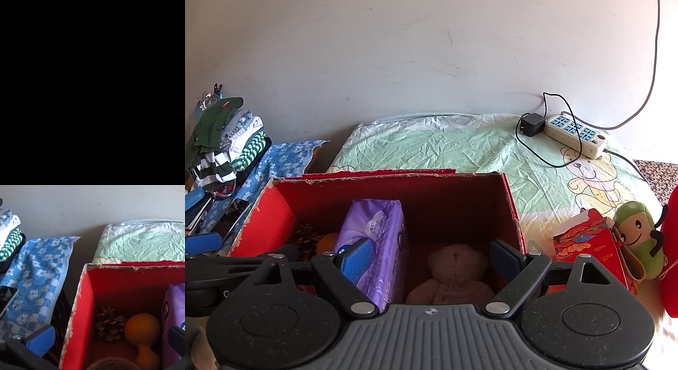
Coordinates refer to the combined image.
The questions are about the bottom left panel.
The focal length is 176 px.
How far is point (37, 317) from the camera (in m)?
0.349
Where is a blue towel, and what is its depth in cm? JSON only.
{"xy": [42, 273], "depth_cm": 44.8}
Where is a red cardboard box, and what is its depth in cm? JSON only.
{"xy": [84, 306], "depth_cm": 22.0}
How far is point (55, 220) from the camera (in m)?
0.619
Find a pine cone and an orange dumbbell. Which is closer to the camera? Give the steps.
Pine cone: at (109, 326), depth ≈ 26.6 cm
Orange dumbbell: at (143, 332), depth ≈ 24.1 cm
Compare the depths: 24.1 < 26.6
Closer: orange dumbbell
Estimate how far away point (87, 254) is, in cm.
71.6
